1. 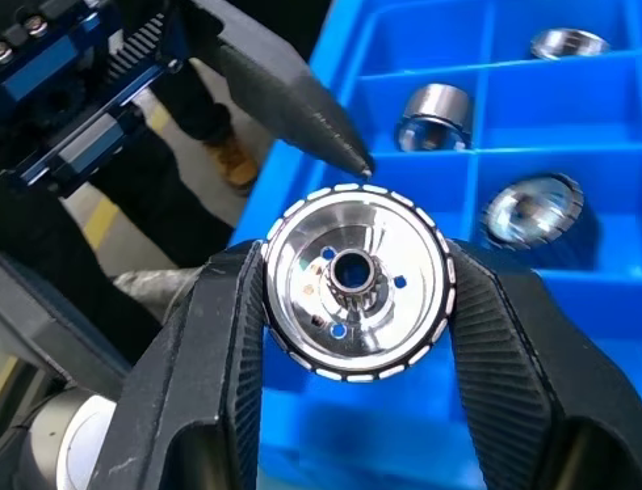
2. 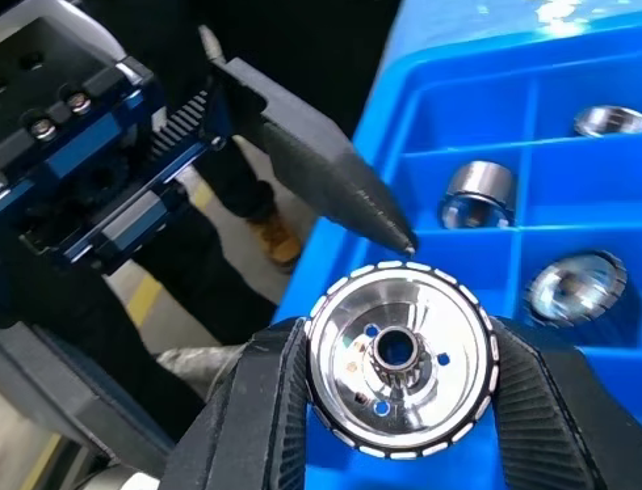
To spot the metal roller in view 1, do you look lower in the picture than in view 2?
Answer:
no
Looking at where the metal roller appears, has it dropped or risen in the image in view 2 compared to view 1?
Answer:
dropped
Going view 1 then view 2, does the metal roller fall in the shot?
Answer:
yes
